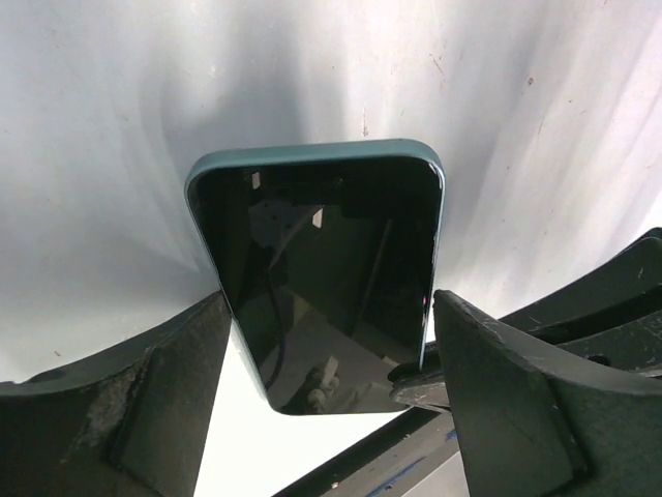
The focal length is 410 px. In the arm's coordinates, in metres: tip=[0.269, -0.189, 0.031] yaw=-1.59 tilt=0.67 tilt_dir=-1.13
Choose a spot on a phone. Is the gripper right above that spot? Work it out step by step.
Phone: at (320, 269)
Going straight down, the gripper lands at: (329, 299)
Gap right in the picture ≈ -0.005 m
Gap up in the picture ≈ 0.019 m
Picture right, in the arm's axes = (cos(yaw), sin(yaw)) = (cos(-1.59), sin(-1.59)) = (-0.019, -1.000)
Picture up, in the arm's axes = (-sin(yaw), cos(yaw)) = (1.000, -0.019)
Move = gap right * picture right + gap up * picture up = -0.005 * (-0.019, -1.000) + 0.019 * (1.000, -0.019) = (0.019, 0.005) m
Target = tip + move = (0.269, -0.189) + (0.019, 0.005) = (0.288, -0.184) m
Distance to move = sqrt(0.019^2 + 0.005^2) = 0.01965 m
Lined up (within 0.02 m)? 0.01965 < 0.02, so yes
